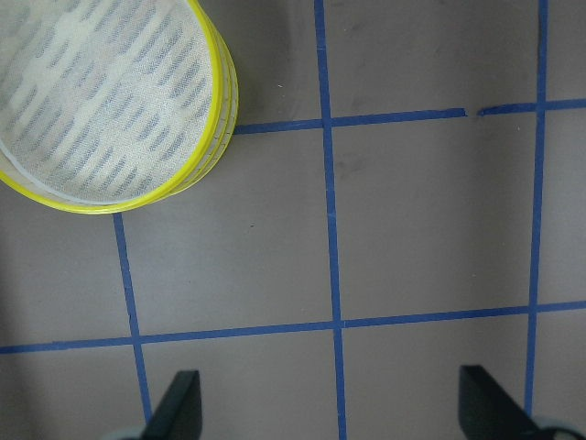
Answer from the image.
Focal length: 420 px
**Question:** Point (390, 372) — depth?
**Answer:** Approx. 524 mm

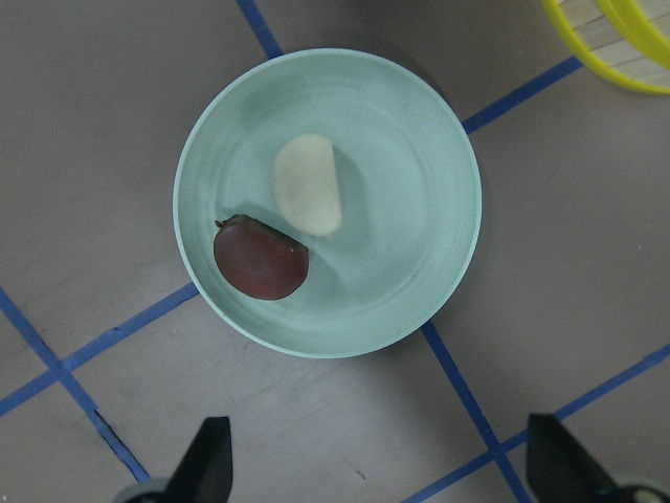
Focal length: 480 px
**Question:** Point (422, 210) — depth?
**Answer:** Approx. 339 mm

